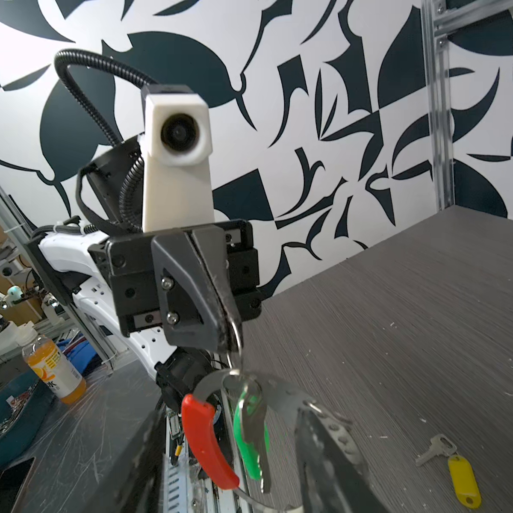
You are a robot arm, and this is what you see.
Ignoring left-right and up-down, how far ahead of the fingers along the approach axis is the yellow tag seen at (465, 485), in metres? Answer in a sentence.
For the fingertips to be even with the yellow tag seen at (465, 485), the arm must advance 0.115 metres.

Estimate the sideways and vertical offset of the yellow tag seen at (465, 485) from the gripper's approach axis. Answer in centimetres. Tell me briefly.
Shift 26.4 centimetres right and 26.6 centimetres down.

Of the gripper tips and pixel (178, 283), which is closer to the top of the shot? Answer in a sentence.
Pixel (178, 283) is closer to the top edge than the gripper tips.

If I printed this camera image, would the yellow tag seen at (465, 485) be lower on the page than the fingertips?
Yes.

